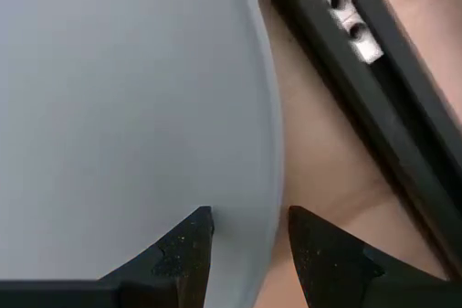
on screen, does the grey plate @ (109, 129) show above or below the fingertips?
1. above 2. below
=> 1
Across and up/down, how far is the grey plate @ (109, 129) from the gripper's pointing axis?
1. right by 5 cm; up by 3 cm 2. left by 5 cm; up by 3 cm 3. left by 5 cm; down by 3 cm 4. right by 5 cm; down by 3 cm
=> 2
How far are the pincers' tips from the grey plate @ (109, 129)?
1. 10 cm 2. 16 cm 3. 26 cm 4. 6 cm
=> 4
